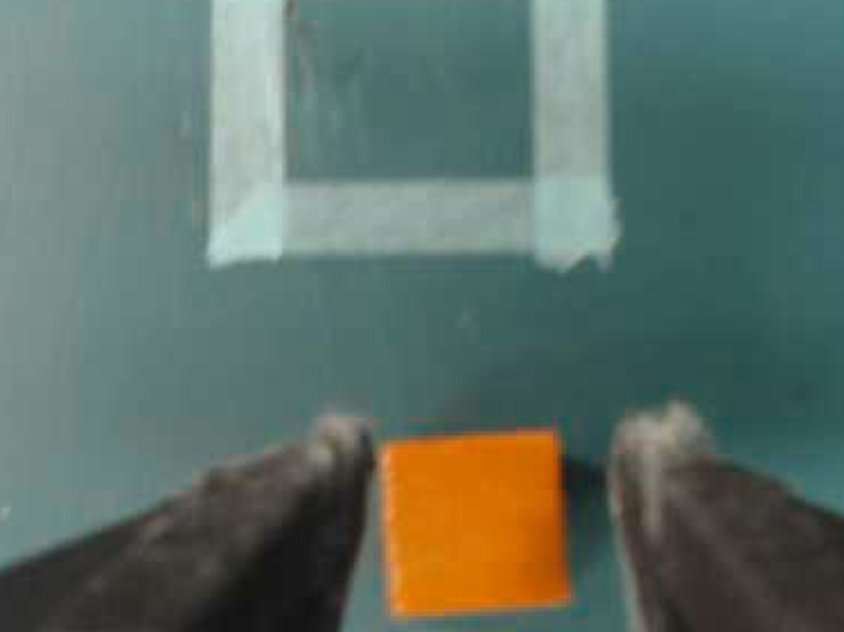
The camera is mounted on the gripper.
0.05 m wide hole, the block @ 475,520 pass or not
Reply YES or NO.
YES

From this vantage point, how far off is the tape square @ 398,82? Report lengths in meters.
0.243

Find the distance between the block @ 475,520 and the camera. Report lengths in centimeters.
19.8

